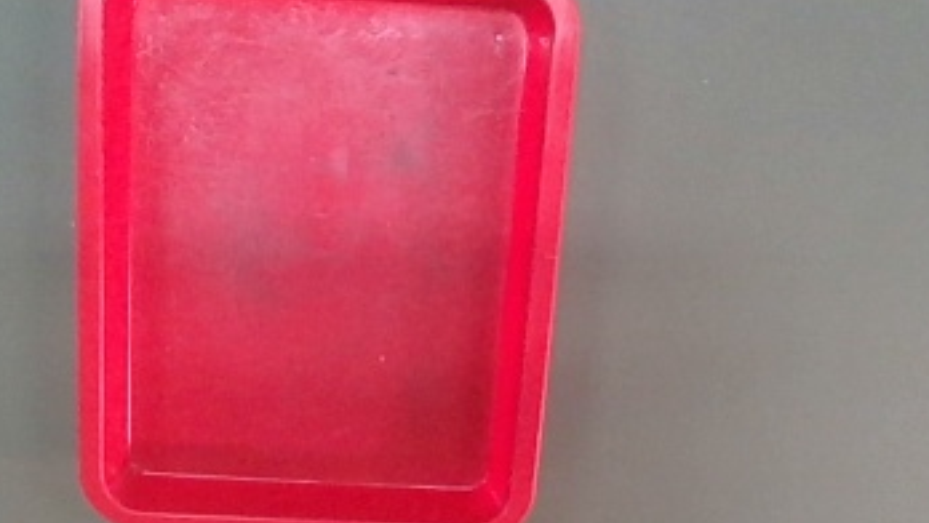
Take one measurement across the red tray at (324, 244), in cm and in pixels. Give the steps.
Real size ≈ 26.5 cm
Edge pixels: (78, 233), (558, 257)
Size in pixels = √((558 - 78)² + (257 - 233)²) = 481 px
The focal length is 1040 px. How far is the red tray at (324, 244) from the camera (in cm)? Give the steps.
Depth = focal length × real size / size in pixels = 1040 × 26.5 / 481 = 57.3 cm
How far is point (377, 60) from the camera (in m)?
0.574
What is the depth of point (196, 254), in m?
0.595
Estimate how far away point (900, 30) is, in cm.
57.7
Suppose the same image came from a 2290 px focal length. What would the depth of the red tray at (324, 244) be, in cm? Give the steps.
Depth = focal length × real size / size in pixels = 2290 × 26.5 / 481 = 126.2 cm
